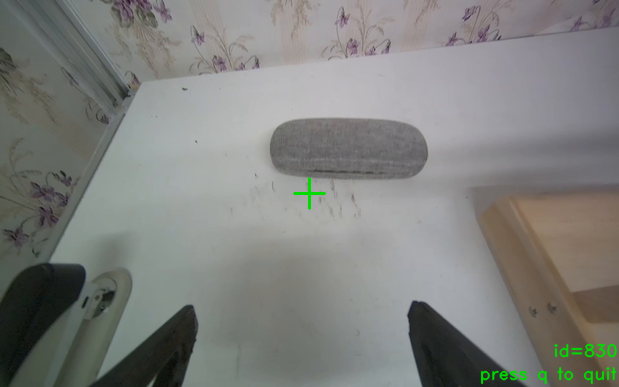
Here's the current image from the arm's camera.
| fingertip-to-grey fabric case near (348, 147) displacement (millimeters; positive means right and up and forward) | [42, 28, 143] |
